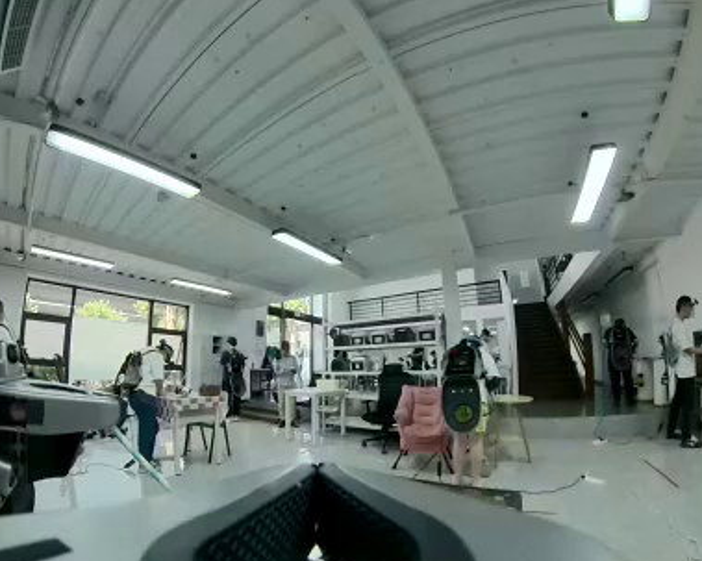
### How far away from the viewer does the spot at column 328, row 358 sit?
456.8 cm

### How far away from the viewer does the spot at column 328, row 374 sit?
441.8 cm

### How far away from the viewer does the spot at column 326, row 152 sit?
231.8 cm

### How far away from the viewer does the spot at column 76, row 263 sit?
372.5 cm

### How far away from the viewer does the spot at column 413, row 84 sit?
170.2 cm

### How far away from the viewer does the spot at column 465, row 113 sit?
191.0 cm

